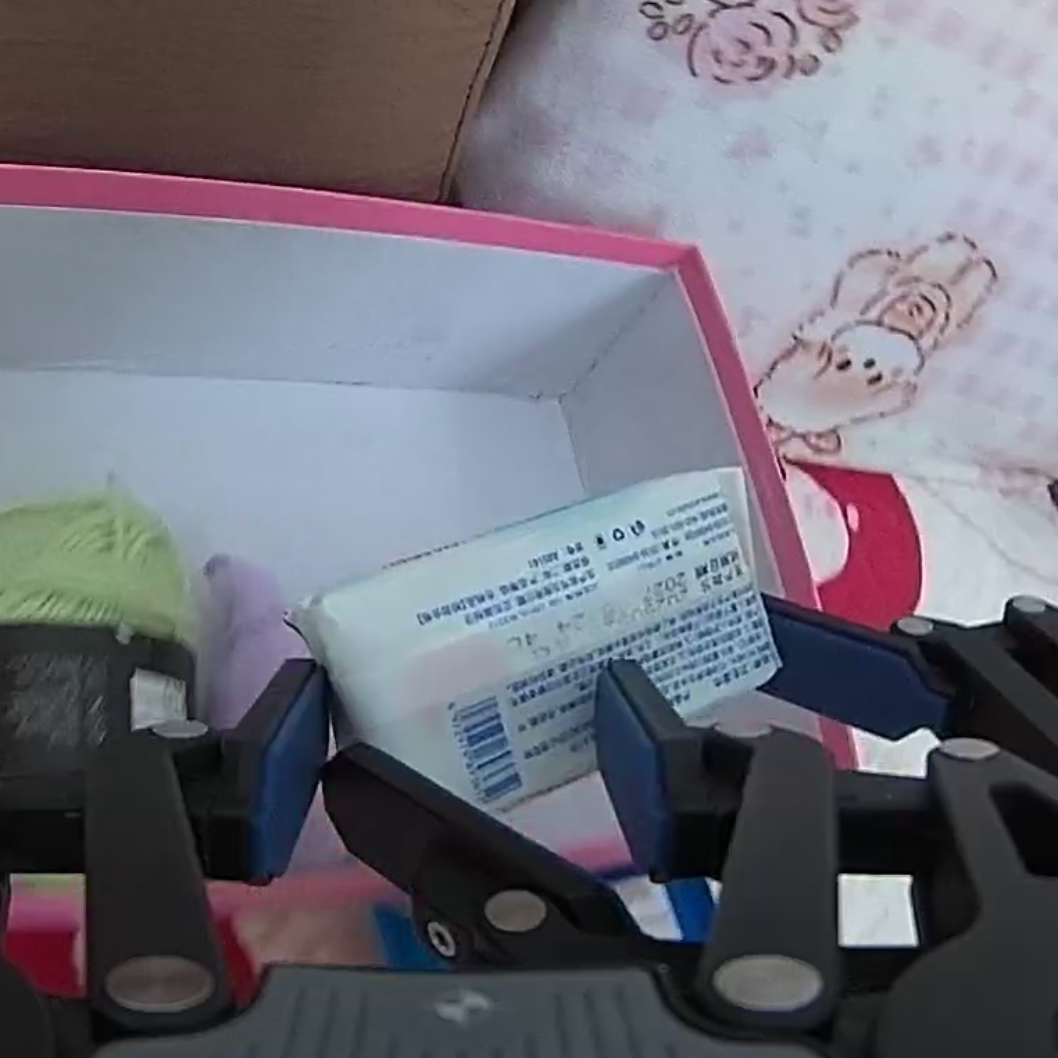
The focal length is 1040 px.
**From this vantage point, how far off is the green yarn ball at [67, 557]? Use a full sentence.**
The green yarn ball at [67, 557] lies at roughly 10.5 inches from the camera.

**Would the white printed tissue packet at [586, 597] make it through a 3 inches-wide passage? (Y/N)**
Y

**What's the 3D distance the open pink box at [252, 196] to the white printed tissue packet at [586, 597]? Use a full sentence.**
The real-world distance between the open pink box at [252, 196] and the white printed tissue packet at [586, 597] is approximately 7.9 inches.

